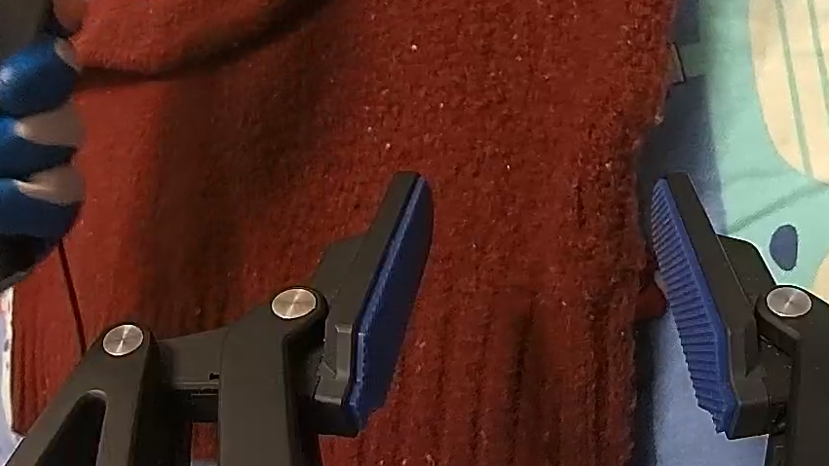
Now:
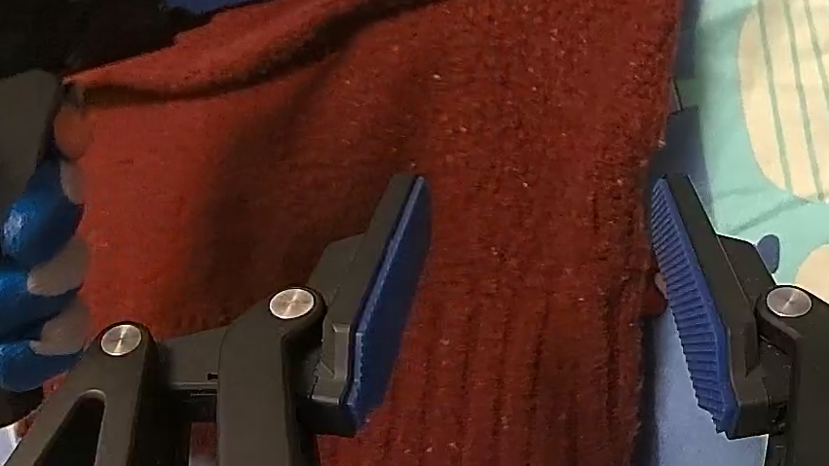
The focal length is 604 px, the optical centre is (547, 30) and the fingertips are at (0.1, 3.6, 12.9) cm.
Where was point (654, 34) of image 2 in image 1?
out of view
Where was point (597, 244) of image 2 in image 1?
[583, 240]
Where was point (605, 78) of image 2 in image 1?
[595, 45]
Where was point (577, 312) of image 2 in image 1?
[561, 319]
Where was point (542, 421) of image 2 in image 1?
[524, 437]
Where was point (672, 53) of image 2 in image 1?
[671, 16]
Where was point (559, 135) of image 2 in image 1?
[546, 111]
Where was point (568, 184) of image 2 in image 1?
[554, 167]
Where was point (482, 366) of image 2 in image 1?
[459, 374]
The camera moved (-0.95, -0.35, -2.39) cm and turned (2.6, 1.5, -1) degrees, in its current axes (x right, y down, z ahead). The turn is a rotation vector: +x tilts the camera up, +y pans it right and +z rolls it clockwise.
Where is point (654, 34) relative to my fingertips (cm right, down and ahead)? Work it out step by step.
Same point in image 1: out of view, so can't triangulate
Depth ≈ 18.3 cm
Right of the camera = (x − centre x) × depth / focal length = (654 − 547) × 18.3 / 604 = 3.2 cm
Down from the camera = (y − centre y) × depth / focal length = (34 − 30) × 18.3 / 604 = 0.1 cm
From the fingertips = (right, down, depth) − fingertips = (3.2, 0.1, 18.3) − (0.1, 3.6, 12.9) = (3.1, -3.5, 5.4) cm
Between the fingers? no
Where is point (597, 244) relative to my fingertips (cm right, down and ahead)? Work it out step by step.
Same point in image 1: (583, 240)
Lens distortion: small
With the camera's turn undone = (583, 240) rotated by (-2.6, -1.5, 1) degrees = (564, 271)
Parallax in x = 564 − 597 = -33 px
Pixels from centre = 564 − 547 = 17 px
Depth = (focal length × move right − pixels from centre × move ahead) / parallax = (604 × (-0.95) − 17 × (-2.39)) / (-33) = (-573.8 − (-40.63)) / (-33) = -533.17 / (-33) = 16.2 cm
Right of the camera ≈ 1.4 cm
Down from the camera ≈ 6.1 cm
From the fingertips = (right, down, depth) − fingertips = (1.4, 6.1, 16.2) − (0.1, 3.6, 12.9) = (1.3, 2.5, 3.3) cm
Between the fingers? no
